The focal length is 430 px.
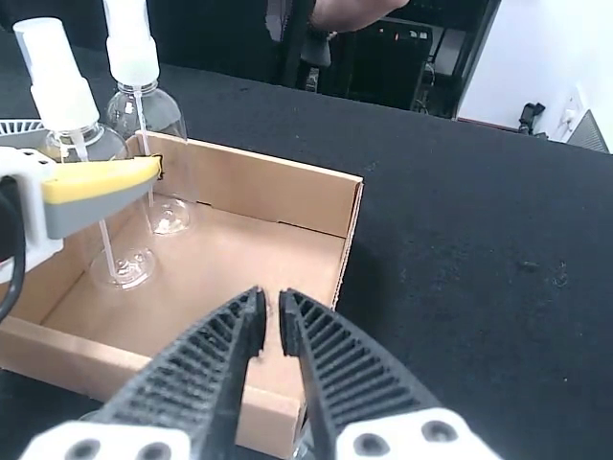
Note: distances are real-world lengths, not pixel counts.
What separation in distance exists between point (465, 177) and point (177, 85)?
277 millimetres

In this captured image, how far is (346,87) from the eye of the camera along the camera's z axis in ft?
3.960

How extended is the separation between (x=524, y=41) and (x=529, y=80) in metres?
0.105

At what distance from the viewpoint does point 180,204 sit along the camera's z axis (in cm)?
28.4

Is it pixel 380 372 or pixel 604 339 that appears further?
pixel 604 339

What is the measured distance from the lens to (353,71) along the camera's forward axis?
1.267 metres

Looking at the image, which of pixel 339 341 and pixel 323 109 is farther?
pixel 323 109

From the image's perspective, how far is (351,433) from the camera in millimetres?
77

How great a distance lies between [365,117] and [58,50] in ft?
0.921

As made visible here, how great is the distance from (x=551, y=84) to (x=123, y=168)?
1310 mm

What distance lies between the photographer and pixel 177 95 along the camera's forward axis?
0.407m

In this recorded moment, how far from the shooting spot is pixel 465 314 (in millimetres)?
255

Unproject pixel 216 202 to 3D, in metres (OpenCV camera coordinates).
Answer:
(-0.057, -0.016, 0.299)

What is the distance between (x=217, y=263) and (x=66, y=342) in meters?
0.103

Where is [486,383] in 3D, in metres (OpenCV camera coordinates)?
(0.097, 0.082, 0.227)

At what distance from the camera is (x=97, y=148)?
0.647ft

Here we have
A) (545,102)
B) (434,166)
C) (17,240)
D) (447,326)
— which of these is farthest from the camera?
(545,102)

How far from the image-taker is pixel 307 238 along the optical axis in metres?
0.289

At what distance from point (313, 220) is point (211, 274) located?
0.075m

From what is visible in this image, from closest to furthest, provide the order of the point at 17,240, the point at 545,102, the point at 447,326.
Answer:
the point at 17,240 → the point at 447,326 → the point at 545,102

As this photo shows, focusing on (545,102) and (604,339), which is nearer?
(604,339)

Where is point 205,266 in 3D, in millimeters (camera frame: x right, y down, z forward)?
(-58, 26, 269)

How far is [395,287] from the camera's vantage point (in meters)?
0.267
